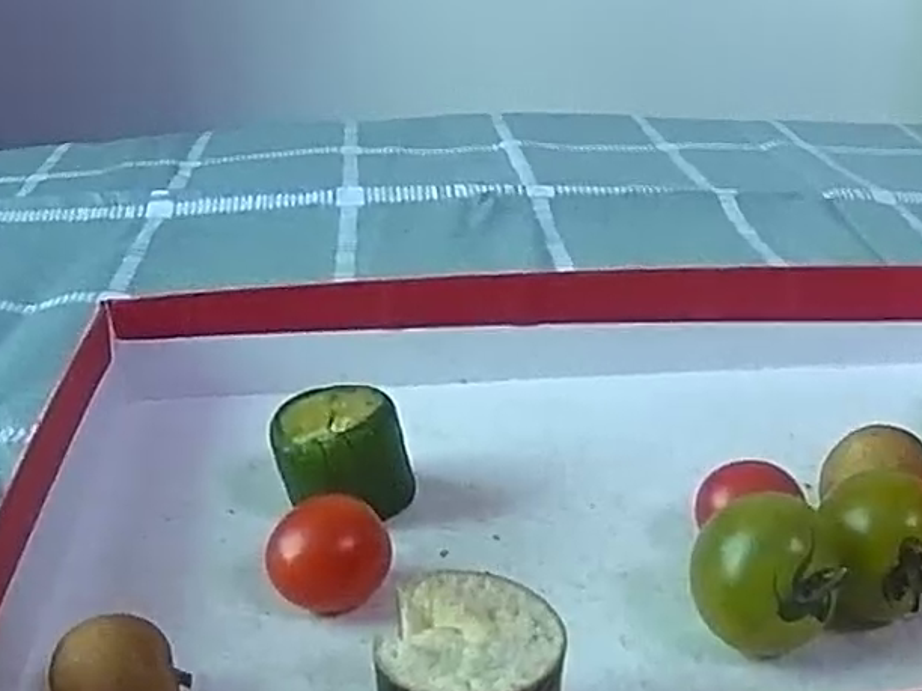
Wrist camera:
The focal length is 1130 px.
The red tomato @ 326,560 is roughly 0.028 m across.
